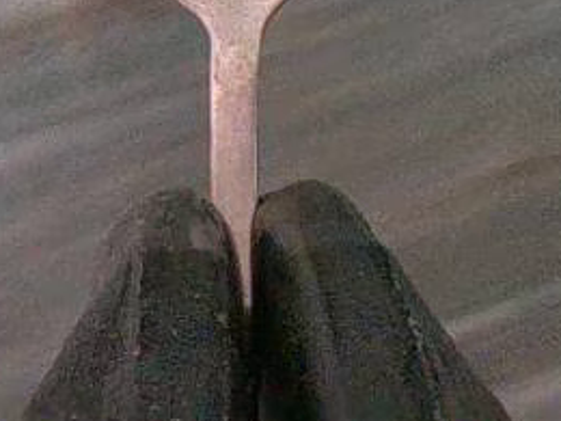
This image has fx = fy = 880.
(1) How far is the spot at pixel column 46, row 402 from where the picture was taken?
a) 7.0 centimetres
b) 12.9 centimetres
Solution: a
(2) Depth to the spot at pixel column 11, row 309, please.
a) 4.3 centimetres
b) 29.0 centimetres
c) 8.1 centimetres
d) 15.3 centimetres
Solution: d
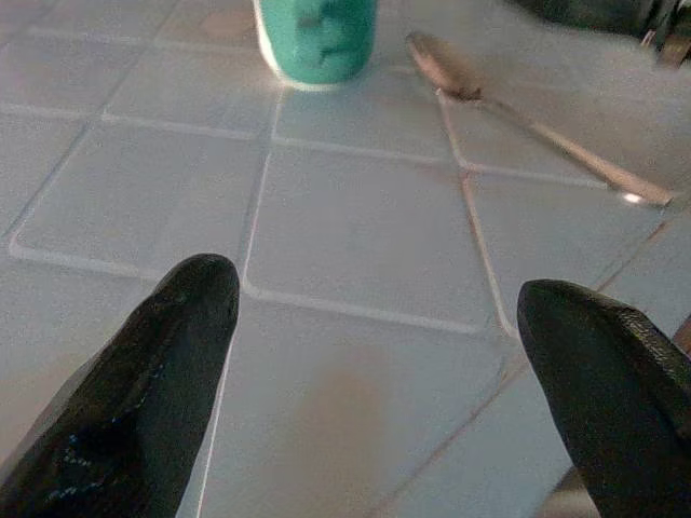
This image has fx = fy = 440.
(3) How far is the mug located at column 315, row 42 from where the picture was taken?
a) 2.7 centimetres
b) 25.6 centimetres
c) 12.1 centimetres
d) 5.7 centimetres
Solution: b
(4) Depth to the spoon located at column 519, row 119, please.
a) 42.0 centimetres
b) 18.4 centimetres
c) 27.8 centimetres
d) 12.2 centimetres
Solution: c
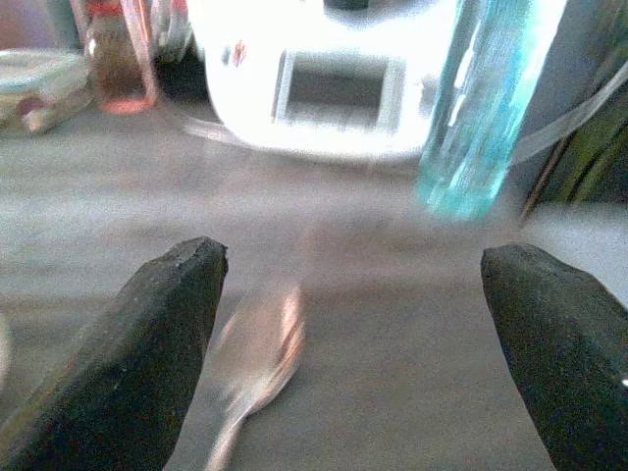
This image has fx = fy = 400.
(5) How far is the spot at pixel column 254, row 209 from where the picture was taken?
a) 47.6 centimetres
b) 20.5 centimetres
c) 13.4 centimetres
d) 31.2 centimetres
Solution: d
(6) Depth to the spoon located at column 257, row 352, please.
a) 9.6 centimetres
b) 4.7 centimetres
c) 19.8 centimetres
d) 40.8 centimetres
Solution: c
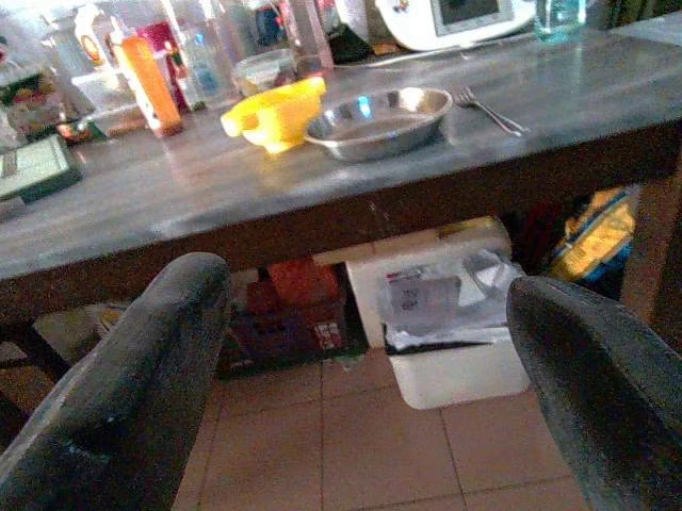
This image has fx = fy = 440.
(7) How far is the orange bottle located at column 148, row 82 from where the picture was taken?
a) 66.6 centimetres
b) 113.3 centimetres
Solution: a
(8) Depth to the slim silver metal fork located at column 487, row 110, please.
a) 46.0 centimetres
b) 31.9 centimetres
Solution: a
